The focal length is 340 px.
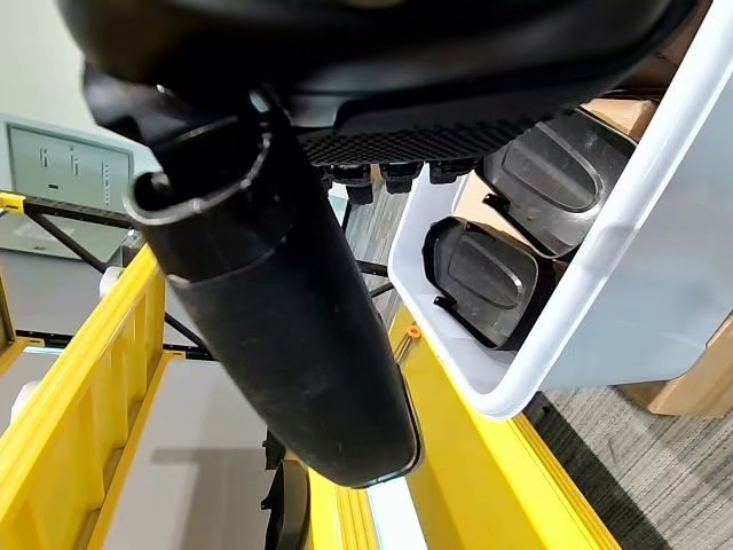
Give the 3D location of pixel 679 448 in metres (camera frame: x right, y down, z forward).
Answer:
(0.556, 0.295, 0.609)

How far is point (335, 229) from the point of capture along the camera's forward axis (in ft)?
0.222

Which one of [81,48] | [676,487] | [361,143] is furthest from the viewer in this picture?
[676,487]

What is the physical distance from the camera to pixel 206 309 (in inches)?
2.40

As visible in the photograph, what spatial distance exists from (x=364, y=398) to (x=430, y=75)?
0.061 metres

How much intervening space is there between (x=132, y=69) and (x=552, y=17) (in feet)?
0.173

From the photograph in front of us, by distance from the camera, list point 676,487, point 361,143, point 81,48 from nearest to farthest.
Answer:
point 81,48, point 361,143, point 676,487

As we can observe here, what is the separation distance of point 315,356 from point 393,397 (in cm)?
2.4

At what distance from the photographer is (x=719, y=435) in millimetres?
557

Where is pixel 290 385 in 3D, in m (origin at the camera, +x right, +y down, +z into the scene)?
(-0.015, 0.021, 0.070)

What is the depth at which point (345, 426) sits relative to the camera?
7.7 cm

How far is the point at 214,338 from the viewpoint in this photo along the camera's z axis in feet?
0.215

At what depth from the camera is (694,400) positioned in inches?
18.60

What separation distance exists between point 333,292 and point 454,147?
3.8 centimetres

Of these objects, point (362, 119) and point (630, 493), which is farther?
point (630, 493)

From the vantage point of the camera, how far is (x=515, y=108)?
54 mm

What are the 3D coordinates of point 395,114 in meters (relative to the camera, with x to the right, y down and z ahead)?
(0.005, -0.026, 0.054)

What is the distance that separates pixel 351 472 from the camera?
0.088 m

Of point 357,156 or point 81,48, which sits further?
point 357,156

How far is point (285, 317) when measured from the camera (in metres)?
0.062
